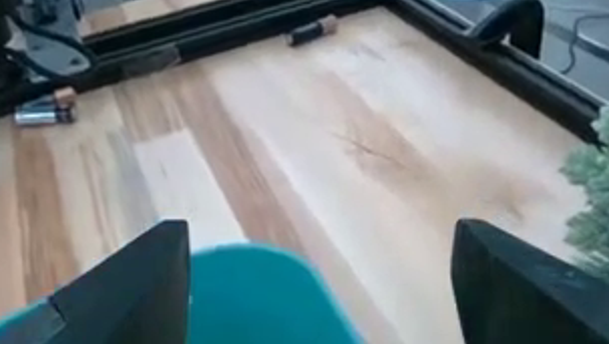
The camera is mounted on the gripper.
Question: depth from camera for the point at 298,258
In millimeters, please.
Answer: The depth is 258 millimeters.

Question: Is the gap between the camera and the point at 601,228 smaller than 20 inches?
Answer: yes

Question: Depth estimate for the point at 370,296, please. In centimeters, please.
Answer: Looks like 34.8 centimeters.

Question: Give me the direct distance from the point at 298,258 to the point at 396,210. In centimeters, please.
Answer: I get 15.3 centimeters.

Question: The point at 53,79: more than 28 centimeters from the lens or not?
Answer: yes

